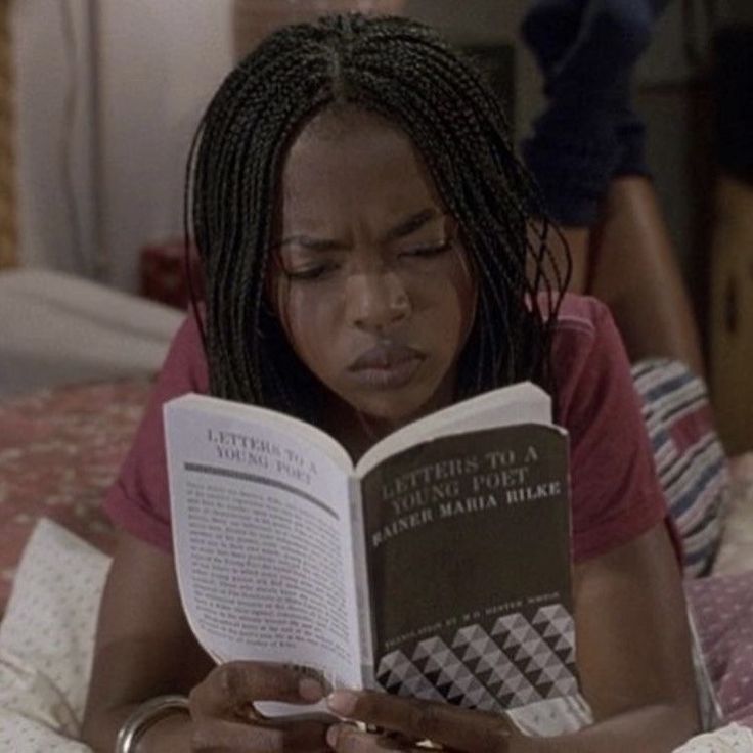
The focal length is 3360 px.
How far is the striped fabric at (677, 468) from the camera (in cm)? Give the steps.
Edge pixels: (648, 358), (709, 573)
Physical size ~ 16.6 cm
Apparent size = sqrt((709 - 648)**2 + (573 - 358)**2) = 223 px
Depth = focal length * physical size / apparent size = 3360 * 16.6 / 223 = 250.1 cm
